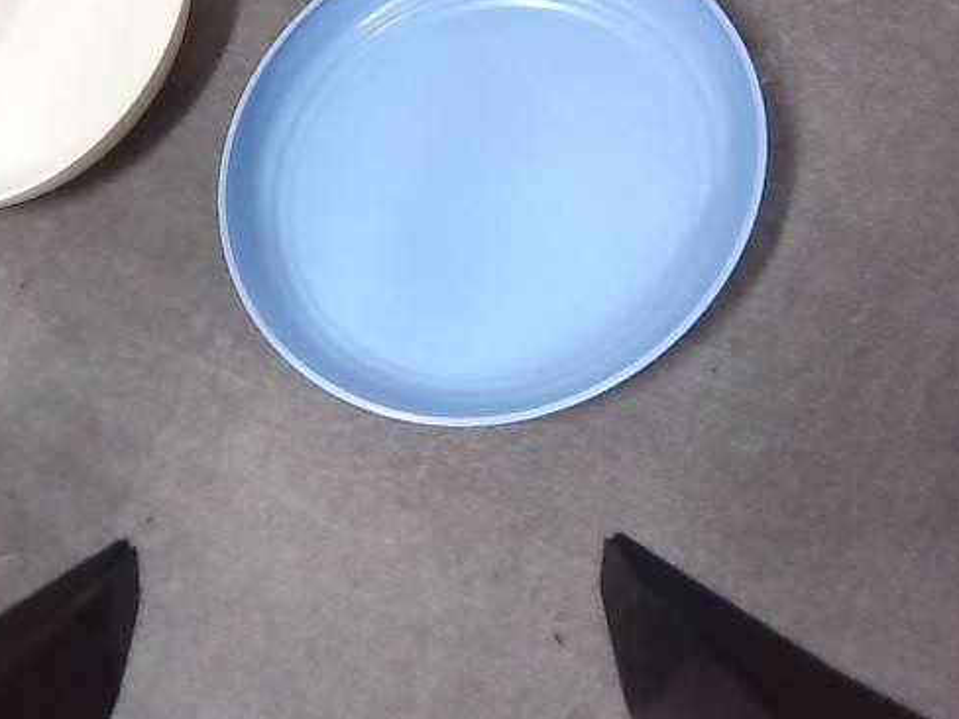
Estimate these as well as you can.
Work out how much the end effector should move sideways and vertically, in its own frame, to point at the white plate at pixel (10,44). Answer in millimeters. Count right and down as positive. (-172, -57)
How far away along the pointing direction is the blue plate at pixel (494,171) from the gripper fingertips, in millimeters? 243
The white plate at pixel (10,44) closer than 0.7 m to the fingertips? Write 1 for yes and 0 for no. 1
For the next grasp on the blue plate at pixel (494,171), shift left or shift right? right
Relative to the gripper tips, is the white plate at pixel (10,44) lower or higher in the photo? higher
